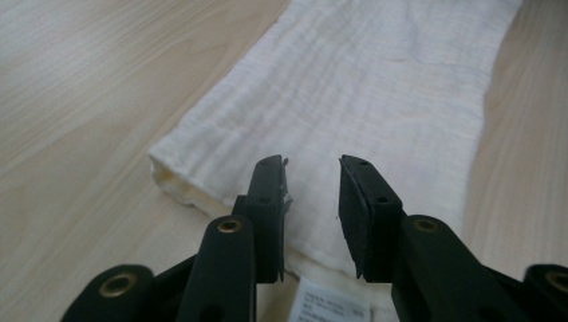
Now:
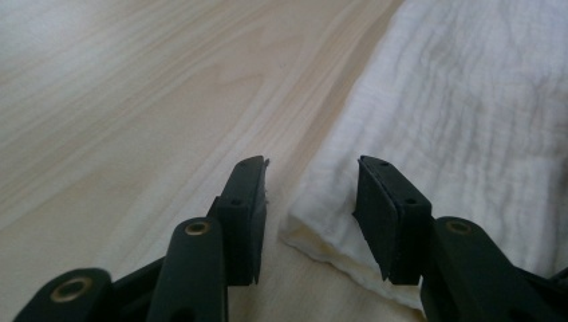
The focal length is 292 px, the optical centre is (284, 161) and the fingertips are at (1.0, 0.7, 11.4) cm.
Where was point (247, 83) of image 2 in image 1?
[213, 51]
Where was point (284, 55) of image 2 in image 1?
[245, 29]
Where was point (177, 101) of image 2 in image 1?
[158, 67]
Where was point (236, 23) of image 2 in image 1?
[206, 7]
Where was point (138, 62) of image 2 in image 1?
[126, 41]
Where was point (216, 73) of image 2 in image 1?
[189, 45]
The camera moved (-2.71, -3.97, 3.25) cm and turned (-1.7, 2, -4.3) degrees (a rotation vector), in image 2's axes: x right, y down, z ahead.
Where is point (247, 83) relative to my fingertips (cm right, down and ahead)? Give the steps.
Match in image 1: (213, 51)
Lens distortion: small
With the camera's turn undone = (213, 51) rotated by (1.7, -2, 4.3) degrees = (210, 34)
Disparity in y = 34 - 83 = -49 px
Pixels from centre = 34 - 161 = -127 px
Depth = (focal length · move down - pixels from centre · move ahead) / disparity = (292 · (-3.97) - (-127) · 3.25) / (-49) = (-1159.24 - (-412.75)) / (-49) = -746.49 / (-49) = 15.2 cm
Right of the camera = (x - centre x) · depth / focal length = (247 - 284) · 15.2 / 292 = -1.9 cm
Down from the camera = (y - centre y) · depth / focal length = (83 - 161) · 15.2 / 292 = -4.1 cm
From the fingertips = (right, down, depth) - fingertips = (-1.9, -4.1, 15.2) - (1.0, 0.7, 11.4) = (-2.9, -4.8, 3.8) cm
Between the fingers? no
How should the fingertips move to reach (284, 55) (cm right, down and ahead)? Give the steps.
Match in image 1: (245, 29)
Lens distortion: small
With the camera's turn undone = (245, 29) rotated by (1.7, -2, 4.3) degrees = (245, 15)
Disparity in y = 15 - 55 = -40 px
Pixels from centre = 15 - 161 = -146 px
Depth = (focal length · move down - pixels from centre · move ahead) / disparity = (292 · (-3.97) - (-146) · 3.25) / (-40) = (-1159.24 - (-474.5)) / (-40) = -684.74 / (-40) = 17.1 cm
Right of the camera = (x - centre x) · depth / focal length = (284 - 284) · 17.1 / 292 = 0.0 cm
Down from the camera = (y - centre y) · depth / focal length = (55 - 161) · 17.1 / 292 = -6.2 cm
From the fingertips = (right, down, depth) - fingertips = (0.0, -6.2, 17.1) - (1.0, 0.7, 11.4) = (-1.0, -6.9, 5.7) cm
Between the fingers? no
